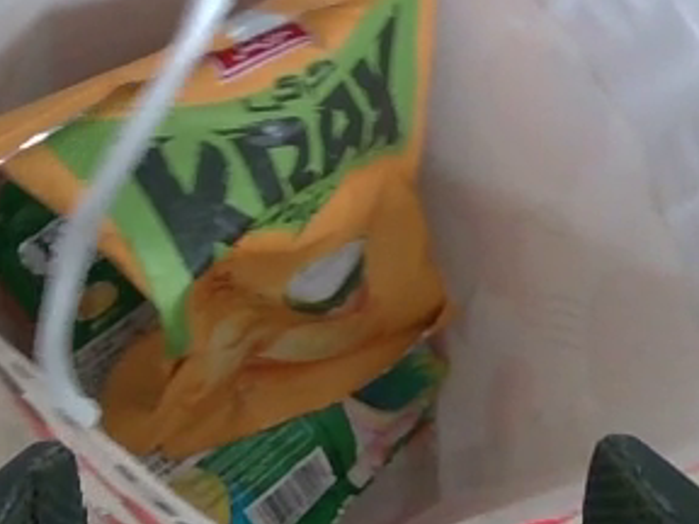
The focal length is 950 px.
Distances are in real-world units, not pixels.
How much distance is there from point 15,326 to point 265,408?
9.4 cm

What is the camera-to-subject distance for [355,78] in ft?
0.912

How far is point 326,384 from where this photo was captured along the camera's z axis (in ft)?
1.164

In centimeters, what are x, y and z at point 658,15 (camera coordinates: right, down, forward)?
(8.7, -6.9, 26.2)

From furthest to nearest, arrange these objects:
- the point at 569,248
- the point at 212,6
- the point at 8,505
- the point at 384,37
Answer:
the point at 569,248 > the point at 384,37 > the point at 212,6 > the point at 8,505

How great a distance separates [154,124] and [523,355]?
0.184 meters

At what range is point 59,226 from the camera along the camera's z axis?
0.330m

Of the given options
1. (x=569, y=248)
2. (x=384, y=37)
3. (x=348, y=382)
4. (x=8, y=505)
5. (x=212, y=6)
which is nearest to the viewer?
(x=8, y=505)

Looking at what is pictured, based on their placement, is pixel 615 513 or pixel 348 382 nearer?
pixel 615 513

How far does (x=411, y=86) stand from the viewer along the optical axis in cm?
30.5

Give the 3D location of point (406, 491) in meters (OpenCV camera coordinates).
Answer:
(0.024, 0.095, 0.410)

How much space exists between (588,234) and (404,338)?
0.084 metres

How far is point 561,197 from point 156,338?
0.146 metres

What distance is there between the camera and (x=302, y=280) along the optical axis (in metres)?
0.312

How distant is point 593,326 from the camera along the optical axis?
0.324m

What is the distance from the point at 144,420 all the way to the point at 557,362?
0.146 metres

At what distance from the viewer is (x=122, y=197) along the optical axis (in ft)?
0.789

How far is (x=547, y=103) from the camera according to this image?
0.317 m

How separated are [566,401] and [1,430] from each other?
233 mm

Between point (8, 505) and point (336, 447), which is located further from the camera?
point (336, 447)

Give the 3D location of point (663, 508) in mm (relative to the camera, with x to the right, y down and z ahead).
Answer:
(25, 20, 79)

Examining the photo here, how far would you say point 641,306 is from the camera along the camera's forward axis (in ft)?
0.985

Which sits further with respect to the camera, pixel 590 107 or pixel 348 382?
pixel 348 382
